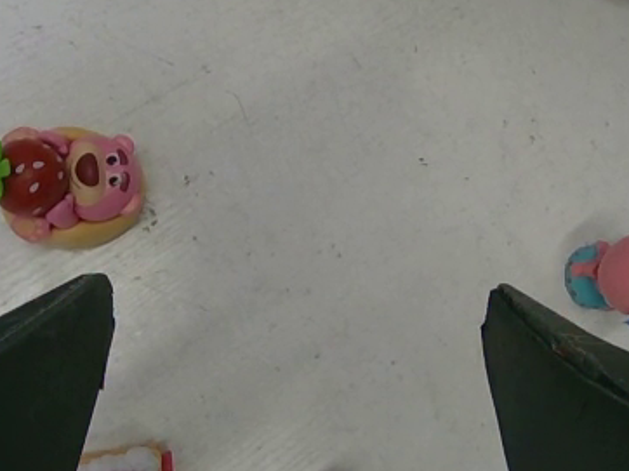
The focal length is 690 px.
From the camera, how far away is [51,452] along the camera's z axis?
11.8 cm

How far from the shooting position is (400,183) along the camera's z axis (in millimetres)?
356

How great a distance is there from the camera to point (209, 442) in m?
0.313

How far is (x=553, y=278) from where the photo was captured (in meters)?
0.369

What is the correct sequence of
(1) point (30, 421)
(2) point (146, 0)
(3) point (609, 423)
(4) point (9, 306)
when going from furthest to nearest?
1. (2) point (146, 0)
2. (4) point (9, 306)
3. (1) point (30, 421)
4. (3) point (609, 423)

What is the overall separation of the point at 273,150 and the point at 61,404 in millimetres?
234

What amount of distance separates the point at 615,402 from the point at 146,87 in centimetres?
29.0

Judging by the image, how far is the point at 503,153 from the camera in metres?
0.373

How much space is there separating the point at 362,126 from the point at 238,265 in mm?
98

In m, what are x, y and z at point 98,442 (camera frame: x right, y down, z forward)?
(-0.095, 0.091, 0.302)

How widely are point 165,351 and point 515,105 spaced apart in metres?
0.230

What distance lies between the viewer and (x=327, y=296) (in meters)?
0.337

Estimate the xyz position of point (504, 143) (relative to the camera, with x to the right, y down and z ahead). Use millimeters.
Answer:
(105, -51, 375)

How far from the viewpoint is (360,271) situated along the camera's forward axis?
0.343m

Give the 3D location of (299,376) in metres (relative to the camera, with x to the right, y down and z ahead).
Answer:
(-0.007, 0.067, 0.328)

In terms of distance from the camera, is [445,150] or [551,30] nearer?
[445,150]

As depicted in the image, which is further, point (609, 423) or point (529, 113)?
point (529, 113)

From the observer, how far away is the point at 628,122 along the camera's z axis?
1.302 feet

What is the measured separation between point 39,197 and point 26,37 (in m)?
0.101

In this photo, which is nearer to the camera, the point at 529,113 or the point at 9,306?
the point at 9,306

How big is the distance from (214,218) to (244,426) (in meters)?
0.099

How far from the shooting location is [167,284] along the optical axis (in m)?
0.320

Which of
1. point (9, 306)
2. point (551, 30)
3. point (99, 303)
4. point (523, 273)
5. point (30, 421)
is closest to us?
point (30, 421)
